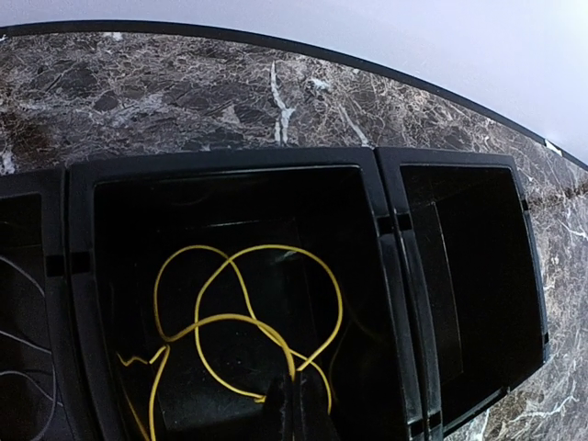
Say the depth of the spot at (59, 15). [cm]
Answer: 18.4 cm
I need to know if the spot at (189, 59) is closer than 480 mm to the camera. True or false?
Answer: true
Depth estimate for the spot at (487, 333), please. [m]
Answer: 0.188 m
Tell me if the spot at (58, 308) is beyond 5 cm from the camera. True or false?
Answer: true
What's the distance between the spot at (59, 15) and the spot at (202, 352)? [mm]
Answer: 297 mm
